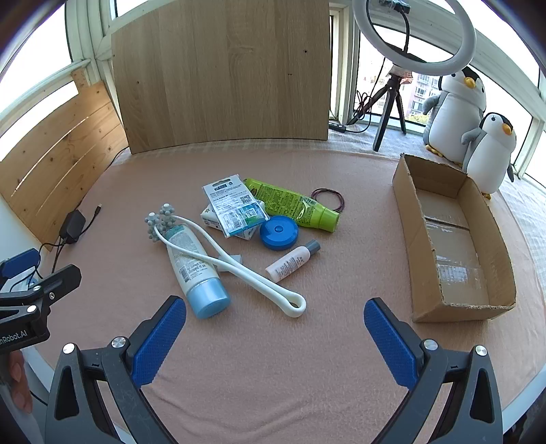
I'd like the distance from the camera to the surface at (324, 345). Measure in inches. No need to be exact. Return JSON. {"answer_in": 8}
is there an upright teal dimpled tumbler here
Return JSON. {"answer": false}
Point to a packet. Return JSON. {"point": [235, 208]}
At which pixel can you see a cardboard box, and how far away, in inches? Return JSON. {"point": [406, 219], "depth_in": 10}
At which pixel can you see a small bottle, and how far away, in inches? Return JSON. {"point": [290, 261], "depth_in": 9}
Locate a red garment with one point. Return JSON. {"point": null}
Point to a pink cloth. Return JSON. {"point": [273, 359]}
